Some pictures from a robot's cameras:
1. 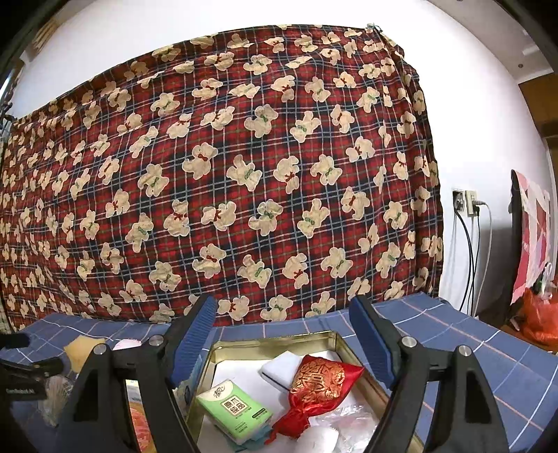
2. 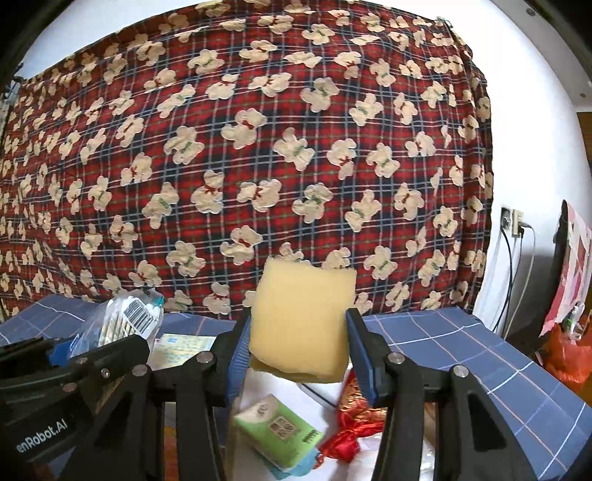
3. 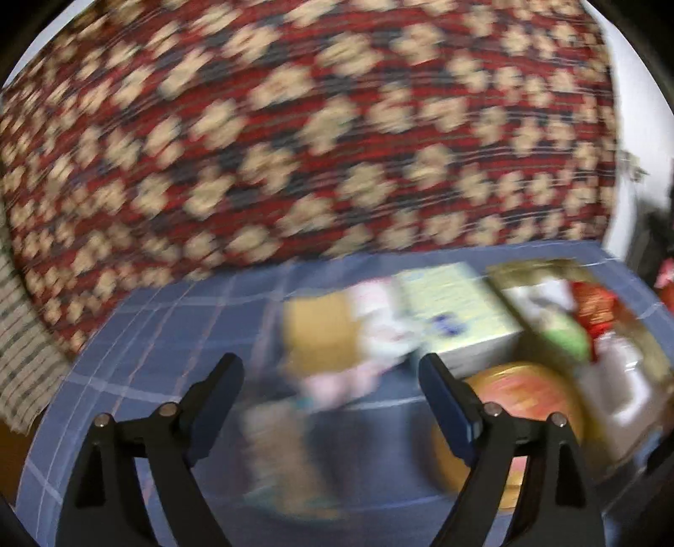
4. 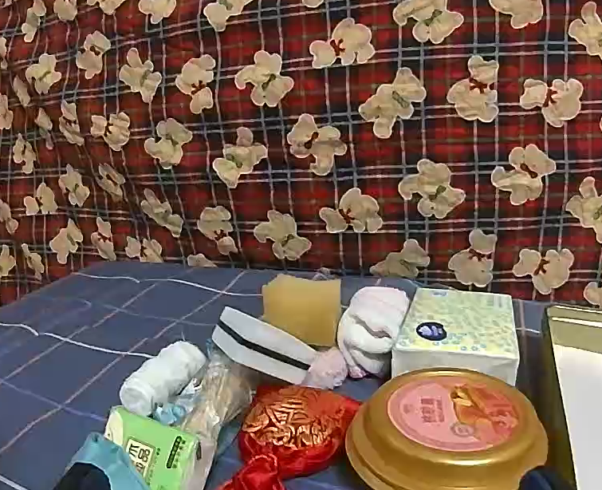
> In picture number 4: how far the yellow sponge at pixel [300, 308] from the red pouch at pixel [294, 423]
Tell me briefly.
They're about 0.108 m apart.
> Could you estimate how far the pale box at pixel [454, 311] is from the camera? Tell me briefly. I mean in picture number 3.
Estimated at 0.212 m.
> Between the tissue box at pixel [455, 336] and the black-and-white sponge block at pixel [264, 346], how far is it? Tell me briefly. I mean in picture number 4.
They're about 0.142 m apart.
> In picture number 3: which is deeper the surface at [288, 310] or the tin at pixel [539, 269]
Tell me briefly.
The tin at pixel [539, 269] is more distant.
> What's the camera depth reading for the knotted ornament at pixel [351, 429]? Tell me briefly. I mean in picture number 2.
0.168 m from the camera.
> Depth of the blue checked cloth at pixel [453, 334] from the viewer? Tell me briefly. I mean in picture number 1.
Estimated at 0.276 m.
